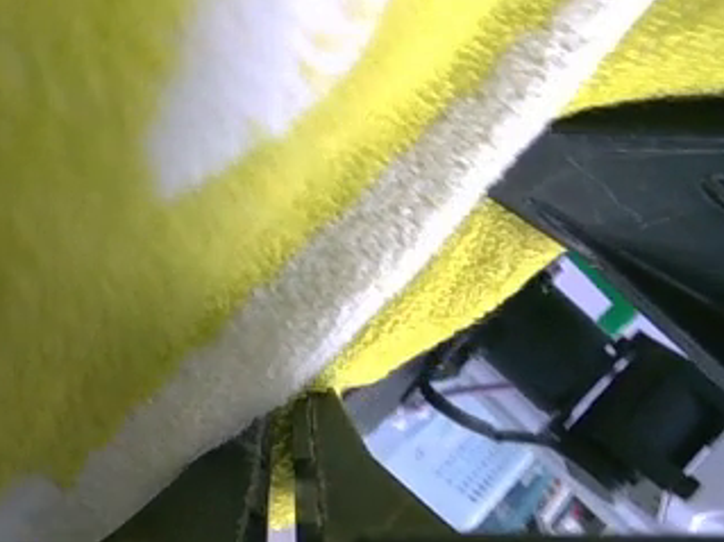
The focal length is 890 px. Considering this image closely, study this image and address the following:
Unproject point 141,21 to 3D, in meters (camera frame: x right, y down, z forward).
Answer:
(-0.025, -0.028, 0.098)

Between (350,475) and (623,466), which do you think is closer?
(350,475)

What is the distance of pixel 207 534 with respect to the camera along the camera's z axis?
0.257ft

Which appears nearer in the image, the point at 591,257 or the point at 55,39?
the point at 55,39

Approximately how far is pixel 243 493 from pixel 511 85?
67mm

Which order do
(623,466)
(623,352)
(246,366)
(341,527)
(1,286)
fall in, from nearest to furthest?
(341,527) → (1,286) → (246,366) → (623,466) → (623,352)

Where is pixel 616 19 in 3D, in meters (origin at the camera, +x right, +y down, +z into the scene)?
(0.035, -0.035, 0.124)

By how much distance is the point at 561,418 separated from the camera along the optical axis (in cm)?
51.1

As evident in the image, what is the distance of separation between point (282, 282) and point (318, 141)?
0.069ft

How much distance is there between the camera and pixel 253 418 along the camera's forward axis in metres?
0.114

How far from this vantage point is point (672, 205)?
0.465 ft

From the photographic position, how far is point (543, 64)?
0.123 meters

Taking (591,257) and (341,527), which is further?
(591,257)

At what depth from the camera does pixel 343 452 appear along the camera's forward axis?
0.103 metres

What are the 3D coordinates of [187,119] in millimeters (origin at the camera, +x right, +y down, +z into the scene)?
(-21, -18, 108)

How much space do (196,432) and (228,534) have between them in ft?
0.146

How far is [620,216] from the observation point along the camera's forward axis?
0.145 metres

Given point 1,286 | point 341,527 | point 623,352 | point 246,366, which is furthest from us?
point 623,352

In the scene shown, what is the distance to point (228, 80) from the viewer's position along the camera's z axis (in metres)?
0.109

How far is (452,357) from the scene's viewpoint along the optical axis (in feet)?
1.695

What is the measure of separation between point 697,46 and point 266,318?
7.3cm

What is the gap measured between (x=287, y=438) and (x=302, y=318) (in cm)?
2.6

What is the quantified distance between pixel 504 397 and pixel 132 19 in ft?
1.510
